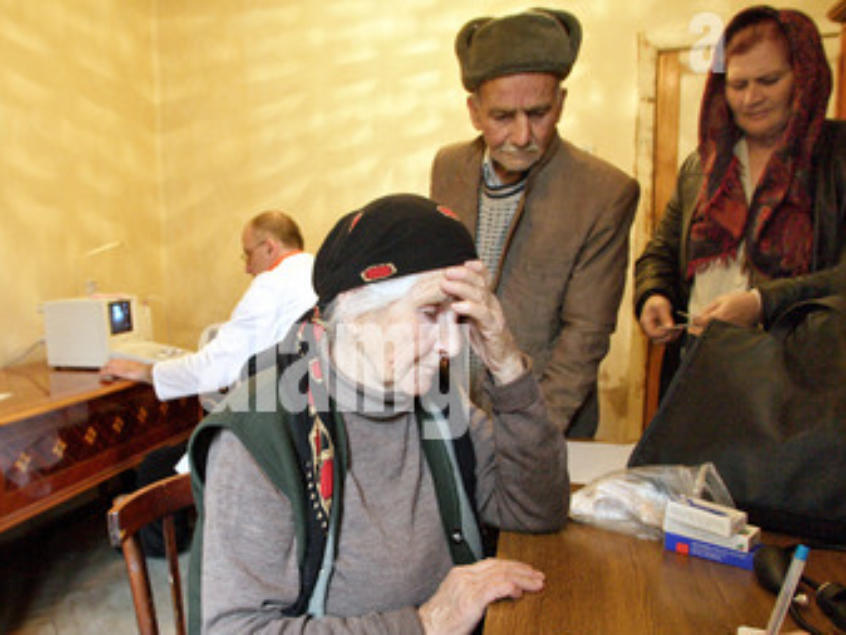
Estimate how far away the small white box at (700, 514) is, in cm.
108.0
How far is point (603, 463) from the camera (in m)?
1.61
